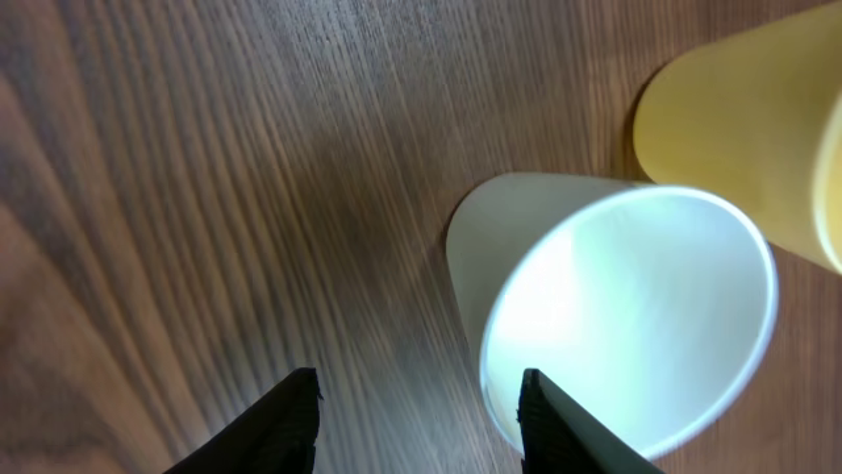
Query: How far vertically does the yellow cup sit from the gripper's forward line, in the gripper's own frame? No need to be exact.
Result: 50 millimeters up
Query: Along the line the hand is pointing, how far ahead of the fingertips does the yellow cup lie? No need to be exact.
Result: 49 millimeters
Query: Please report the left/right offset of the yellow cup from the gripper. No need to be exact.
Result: 88 millimeters to the right
